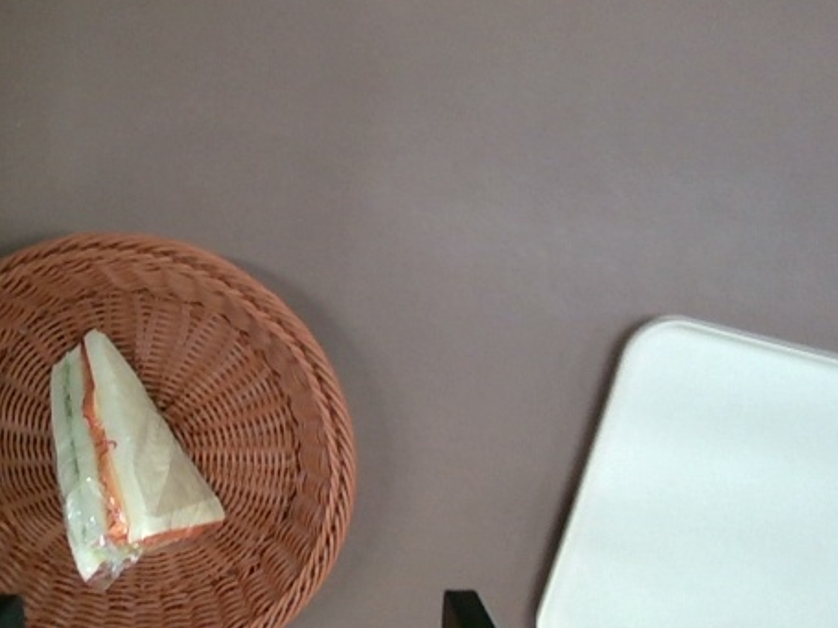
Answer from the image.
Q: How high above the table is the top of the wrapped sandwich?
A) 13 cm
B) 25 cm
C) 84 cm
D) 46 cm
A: A) 13 cm
